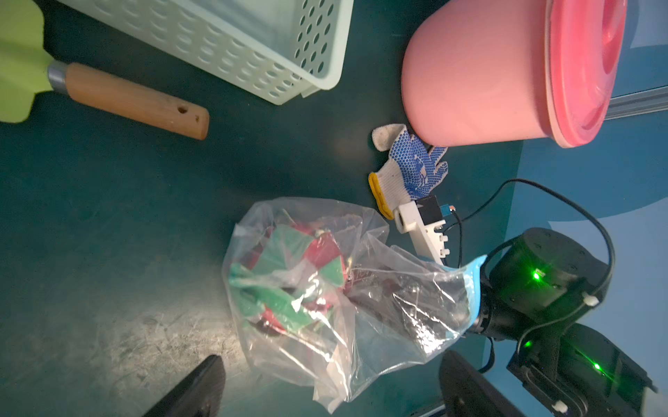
the blue-and-white glove distance (gripper tips): 28.6 centimeters
the pink bucket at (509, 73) offset from fingertips along pointing direction: 18.8 centimeters
Cam-frame gripper up/down to face the pink bucket: up
